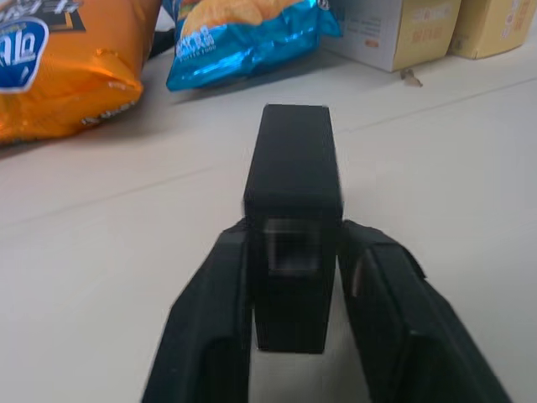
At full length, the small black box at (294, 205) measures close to eight centimetres.
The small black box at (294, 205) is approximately two centimetres in width.
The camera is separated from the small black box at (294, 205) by seven centimetres.
